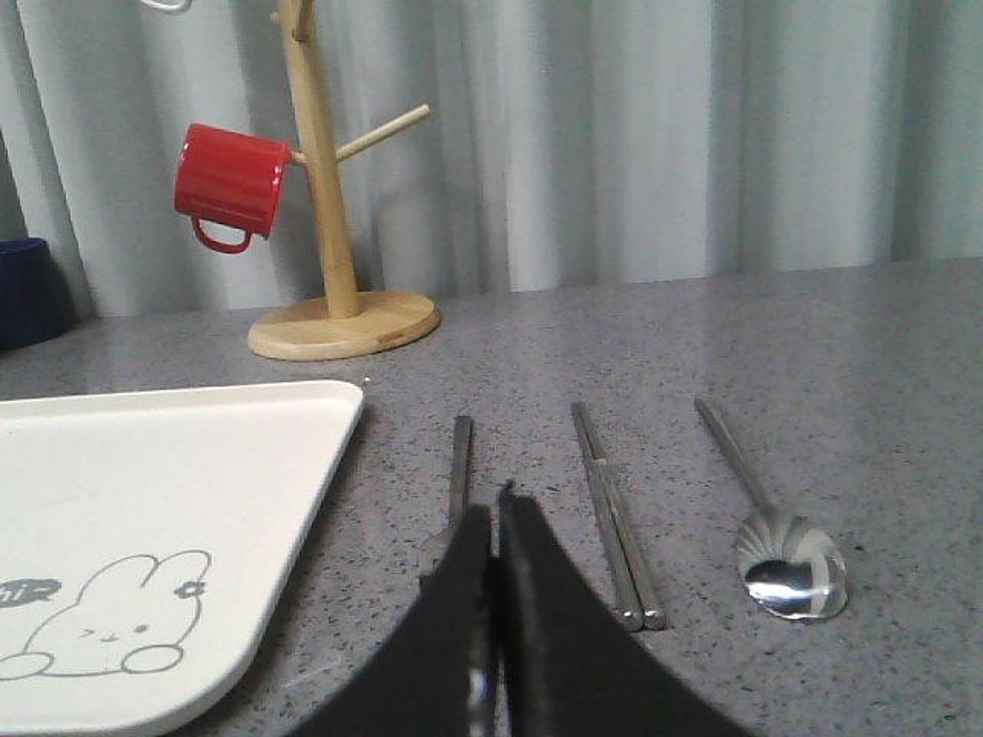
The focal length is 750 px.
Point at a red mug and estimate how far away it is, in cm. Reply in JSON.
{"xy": [231, 172], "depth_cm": 52.8}
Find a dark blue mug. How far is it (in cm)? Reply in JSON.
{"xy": [36, 300], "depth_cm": 63.8}
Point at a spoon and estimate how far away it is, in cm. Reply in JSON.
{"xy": [790, 564], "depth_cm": 27.9}
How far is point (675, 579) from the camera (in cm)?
28.0
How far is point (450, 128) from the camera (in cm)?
64.9
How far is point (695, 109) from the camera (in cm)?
62.3
